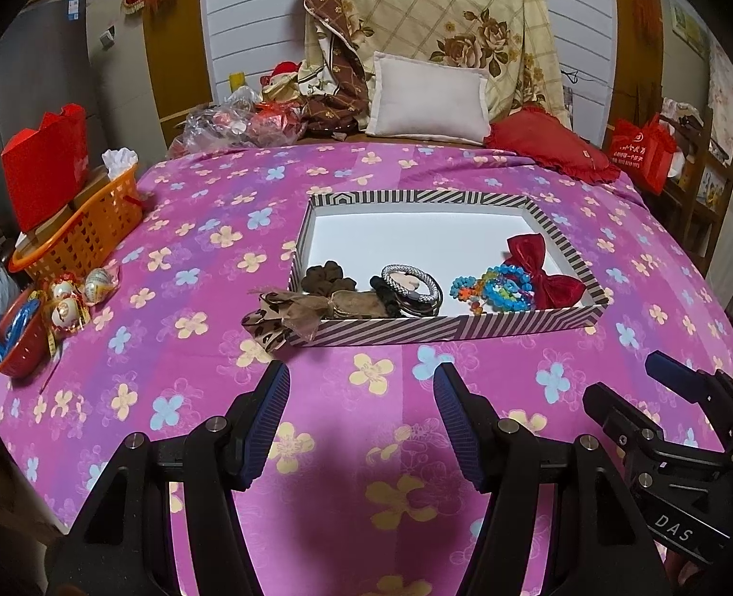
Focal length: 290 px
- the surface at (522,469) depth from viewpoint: 58 mm
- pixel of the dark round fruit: no dark round fruit visible
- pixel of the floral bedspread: (211,254)
